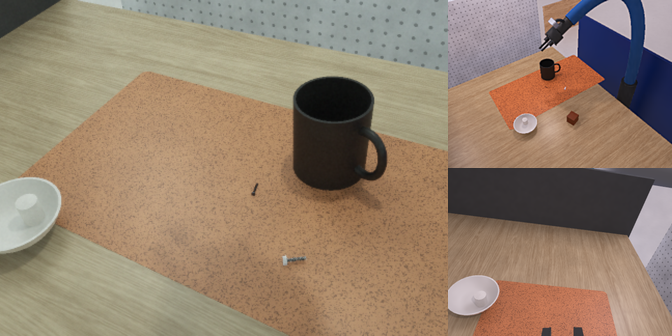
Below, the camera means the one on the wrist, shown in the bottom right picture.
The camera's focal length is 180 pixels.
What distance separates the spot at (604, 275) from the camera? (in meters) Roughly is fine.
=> I'd say 0.57 m.
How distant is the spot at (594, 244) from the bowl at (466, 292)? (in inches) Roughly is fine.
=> I get 18 in.
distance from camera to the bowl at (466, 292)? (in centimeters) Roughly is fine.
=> 44 cm, roughly.
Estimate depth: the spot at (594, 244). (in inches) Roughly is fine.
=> It's roughly 27 in from the lens.
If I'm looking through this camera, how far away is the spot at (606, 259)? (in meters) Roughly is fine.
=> Roughly 0.63 m from the viewpoint.
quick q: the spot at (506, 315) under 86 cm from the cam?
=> yes
